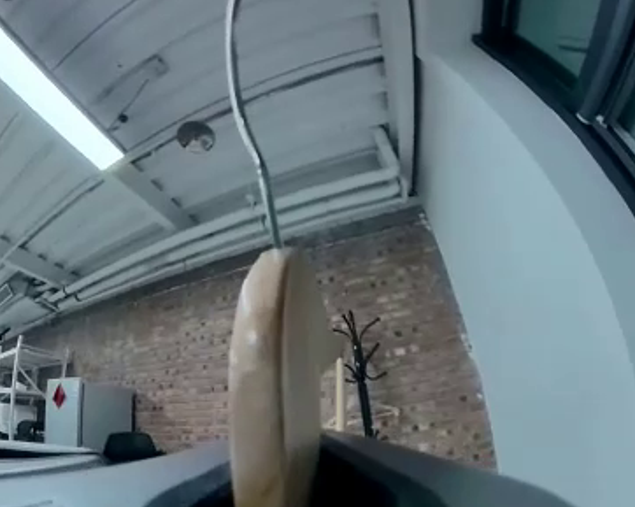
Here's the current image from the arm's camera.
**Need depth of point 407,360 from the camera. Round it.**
142 centimetres

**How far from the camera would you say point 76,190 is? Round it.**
162 centimetres

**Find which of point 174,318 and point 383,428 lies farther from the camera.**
point 174,318

